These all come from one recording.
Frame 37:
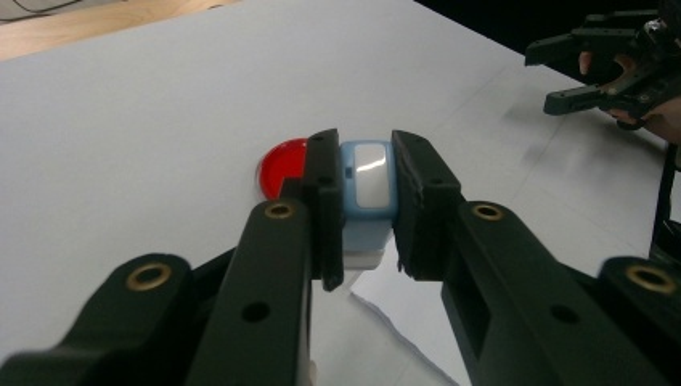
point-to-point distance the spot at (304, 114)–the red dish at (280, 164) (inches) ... 3
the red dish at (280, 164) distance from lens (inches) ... 10
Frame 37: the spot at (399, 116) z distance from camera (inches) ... 13
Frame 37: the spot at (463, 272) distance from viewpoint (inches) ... 3
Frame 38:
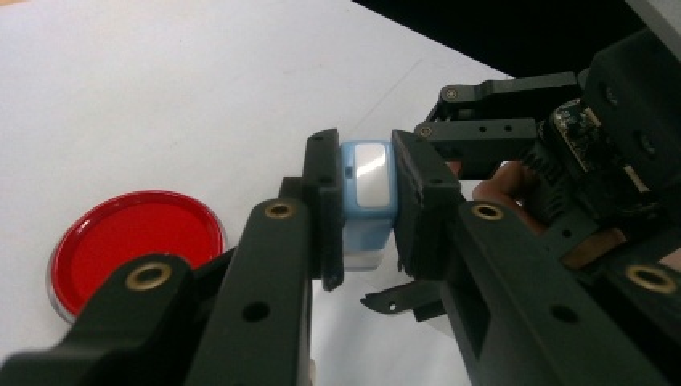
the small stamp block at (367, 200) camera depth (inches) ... 4
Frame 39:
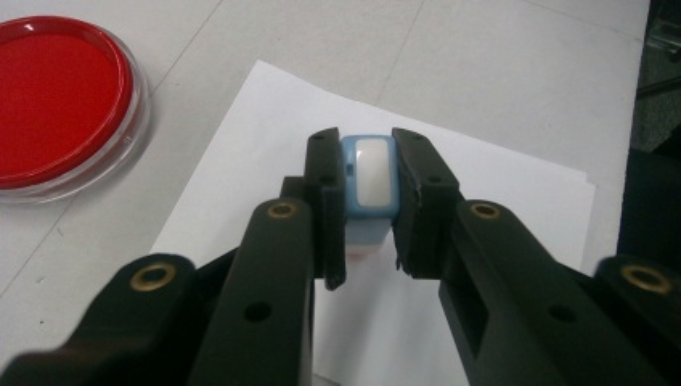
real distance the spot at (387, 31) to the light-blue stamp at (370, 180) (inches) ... 4
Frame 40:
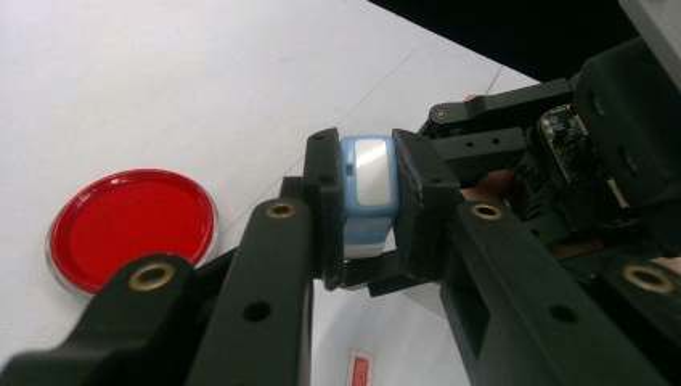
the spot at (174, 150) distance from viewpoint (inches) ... 9
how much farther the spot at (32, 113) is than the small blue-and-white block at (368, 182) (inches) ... 5
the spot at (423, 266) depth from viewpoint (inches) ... 4
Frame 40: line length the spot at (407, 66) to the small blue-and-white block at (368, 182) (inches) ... 12
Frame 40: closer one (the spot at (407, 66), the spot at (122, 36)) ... spot at (122, 36)
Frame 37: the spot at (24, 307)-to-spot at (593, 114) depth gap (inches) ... 9
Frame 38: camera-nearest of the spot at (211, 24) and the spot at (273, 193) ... spot at (273, 193)
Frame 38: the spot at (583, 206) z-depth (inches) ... 5
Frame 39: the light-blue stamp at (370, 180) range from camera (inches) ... 4
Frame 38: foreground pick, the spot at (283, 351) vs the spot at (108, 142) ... spot at (283, 351)
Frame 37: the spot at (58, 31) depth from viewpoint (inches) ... 14
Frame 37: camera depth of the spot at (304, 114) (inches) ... 12
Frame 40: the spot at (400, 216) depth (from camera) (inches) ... 4
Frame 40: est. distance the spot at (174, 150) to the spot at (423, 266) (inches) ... 8
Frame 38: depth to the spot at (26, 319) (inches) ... 6
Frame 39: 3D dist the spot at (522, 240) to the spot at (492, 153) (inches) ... 3
